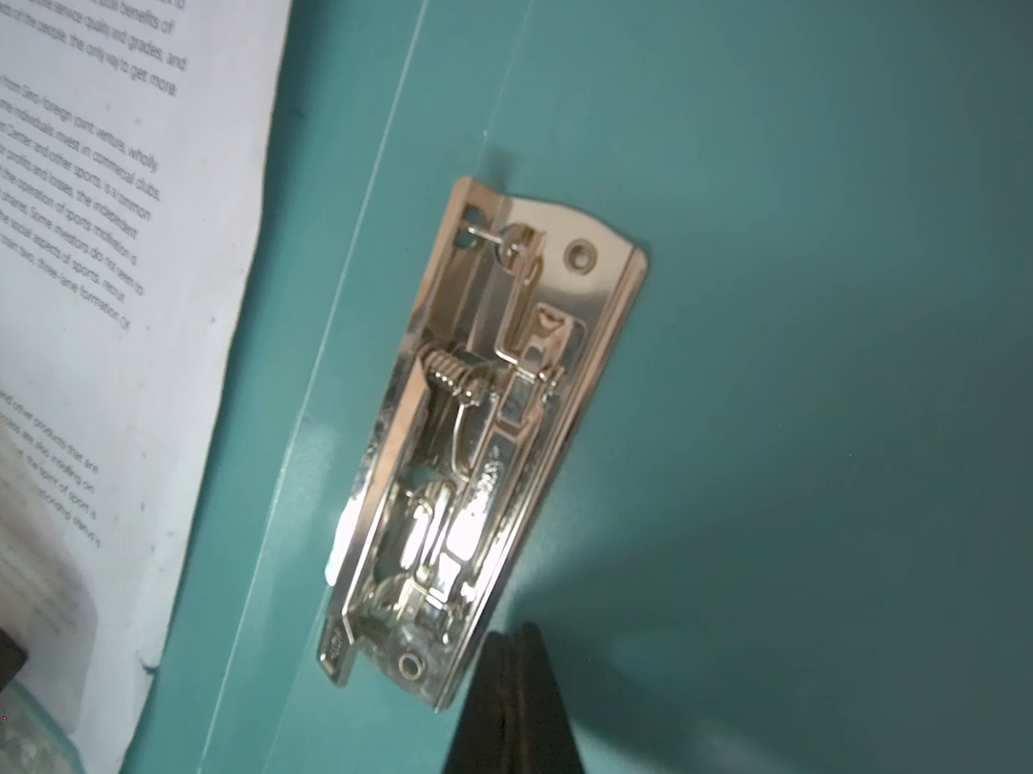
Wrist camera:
From the image, estimate how long the clip really is. Report lengths in metres. Just the number. 0.095
What's the actual width across the clip (metres)? Just the number. 0.034
